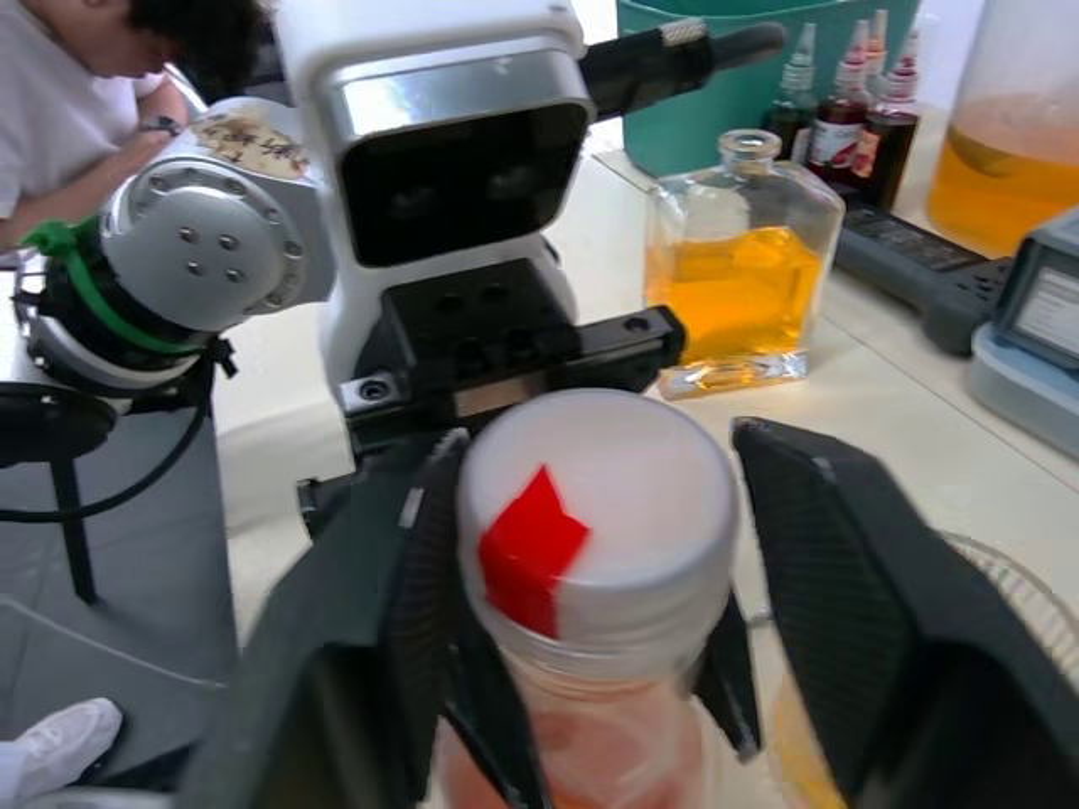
**Splitting the image with a vertical line between the red tape strip and the black controller, is the black controller in the right or left part?
A. left
B. right**
B

**If a crop mistakenly cut the black controller out of the photo, which half was kept, right or left?
A. left
B. right**
A

**Looking from the bottom of the picture upward, is the white cap at (597, 496) seen earlier than the black controller?
A. yes
B. no**
A

**Is it untrue that the bottle at (744, 231) is not right of the red tape strip?
A. yes
B. no**
A

**If the camera were focused on the bottle at (744, 231), would switching to the white cap at (597, 496) mean focusing farther away?
A. no
B. yes**
A

**Would the lens need a shorter focus distance for the red tape strip than for the black controller?
A. yes
B. no**
A

